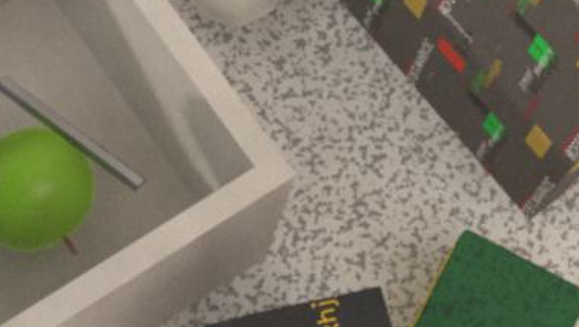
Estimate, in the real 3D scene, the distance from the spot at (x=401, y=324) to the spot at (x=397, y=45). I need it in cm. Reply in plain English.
Best guess: 14.4cm.
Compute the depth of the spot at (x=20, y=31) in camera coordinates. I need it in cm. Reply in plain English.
The spot at (x=20, y=31) sits about 90.1cm away.
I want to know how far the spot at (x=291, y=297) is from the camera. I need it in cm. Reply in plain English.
I'd say 87.2cm.
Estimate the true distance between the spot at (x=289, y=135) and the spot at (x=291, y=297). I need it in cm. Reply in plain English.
Straight line: 8.6cm.
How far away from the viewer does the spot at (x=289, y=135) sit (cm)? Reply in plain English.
Looks like 90.2cm.
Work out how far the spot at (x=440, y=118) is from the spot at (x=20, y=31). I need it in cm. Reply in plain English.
Just about 22.2cm.
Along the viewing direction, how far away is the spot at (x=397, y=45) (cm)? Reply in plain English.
Depth: 90.7cm.
